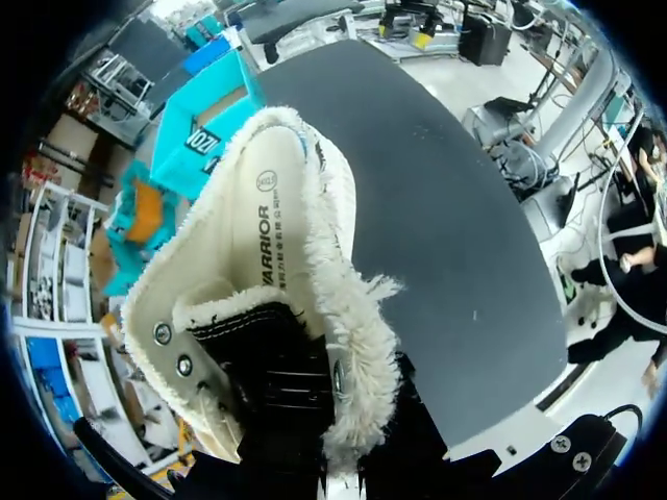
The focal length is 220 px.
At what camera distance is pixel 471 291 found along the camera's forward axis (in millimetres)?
326

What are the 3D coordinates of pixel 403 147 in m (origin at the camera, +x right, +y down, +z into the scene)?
(0.120, -0.220, 0.387)

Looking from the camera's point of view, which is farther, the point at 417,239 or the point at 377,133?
the point at 377,133

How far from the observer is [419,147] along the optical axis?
0.382 m

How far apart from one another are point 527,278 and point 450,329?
18.8 centimetres

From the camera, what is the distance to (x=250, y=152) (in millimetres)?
104

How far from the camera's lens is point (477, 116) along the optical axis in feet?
2.641

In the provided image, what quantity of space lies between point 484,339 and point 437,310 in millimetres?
108

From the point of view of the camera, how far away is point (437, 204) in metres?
0.359

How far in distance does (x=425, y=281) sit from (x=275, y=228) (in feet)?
0.982

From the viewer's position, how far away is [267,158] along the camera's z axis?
0.101m

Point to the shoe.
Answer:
[282, 314]

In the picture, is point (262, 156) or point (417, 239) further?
point (417, 239)

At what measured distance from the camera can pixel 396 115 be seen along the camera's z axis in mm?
403

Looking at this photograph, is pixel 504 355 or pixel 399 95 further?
pixel 399 95

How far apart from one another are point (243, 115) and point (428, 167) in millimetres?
370

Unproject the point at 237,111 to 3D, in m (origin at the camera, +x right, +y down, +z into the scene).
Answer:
(-0.197, -0.272, 0.307)

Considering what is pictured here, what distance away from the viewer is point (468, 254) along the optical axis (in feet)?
1.103
